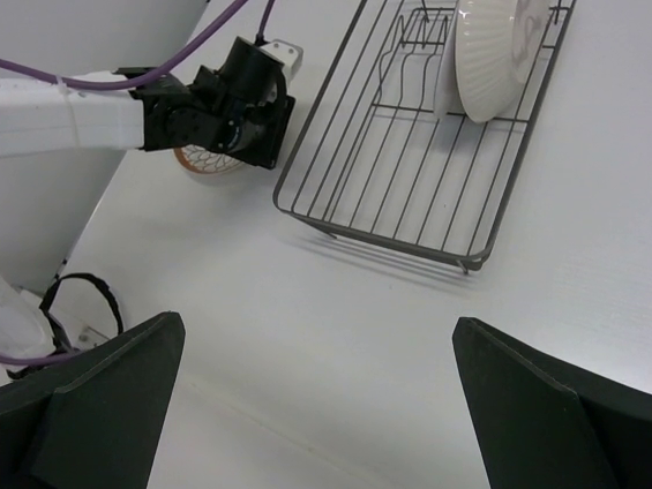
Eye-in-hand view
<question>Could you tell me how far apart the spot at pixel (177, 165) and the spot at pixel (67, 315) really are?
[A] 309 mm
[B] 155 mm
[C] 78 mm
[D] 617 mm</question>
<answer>A</answer>
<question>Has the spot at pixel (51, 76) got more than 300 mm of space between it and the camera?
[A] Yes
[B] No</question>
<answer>A</answer>
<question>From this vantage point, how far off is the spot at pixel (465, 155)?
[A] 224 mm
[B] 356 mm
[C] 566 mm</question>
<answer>C</answer>
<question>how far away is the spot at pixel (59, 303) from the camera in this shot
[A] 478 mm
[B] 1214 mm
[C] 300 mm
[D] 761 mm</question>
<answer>D</answer>
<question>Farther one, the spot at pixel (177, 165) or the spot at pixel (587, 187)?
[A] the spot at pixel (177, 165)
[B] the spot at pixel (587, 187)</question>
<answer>A</answer>
